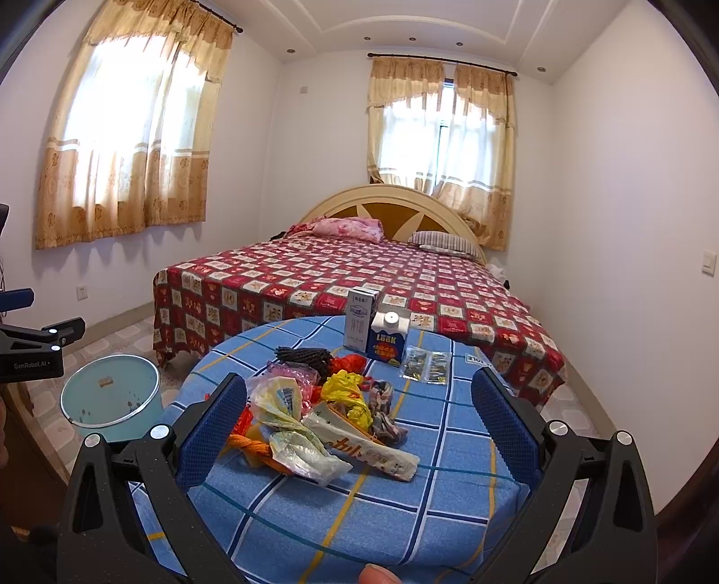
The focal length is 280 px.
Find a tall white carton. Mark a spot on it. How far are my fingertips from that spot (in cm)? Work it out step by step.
Where the fingertips would meet: pixel (358, 371), depth ≈ 12.9 cm
Tall white carton: pixel (360, 324), depth ≈ 58.4 cm
Ahead = object depth − fingertip depth = 58.4 − 12.9 = 45.5 cm
Right of the fingertips ≈ 0.8 cm
Down from the fingertips ≈ 2.5 cm
Distance = √(ahead² + right² + down²) = √(45.5² + 0.8² + 2.5²) = 45.6 cm
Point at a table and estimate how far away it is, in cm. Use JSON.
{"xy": [450, 449], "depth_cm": 33.1}
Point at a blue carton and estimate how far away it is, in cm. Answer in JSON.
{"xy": [388, 339], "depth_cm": 55.5}
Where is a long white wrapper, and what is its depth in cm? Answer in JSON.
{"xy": [373, 449], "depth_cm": 29.1}
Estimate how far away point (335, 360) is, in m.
0.458
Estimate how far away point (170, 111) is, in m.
1.396
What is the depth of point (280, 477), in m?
0.260
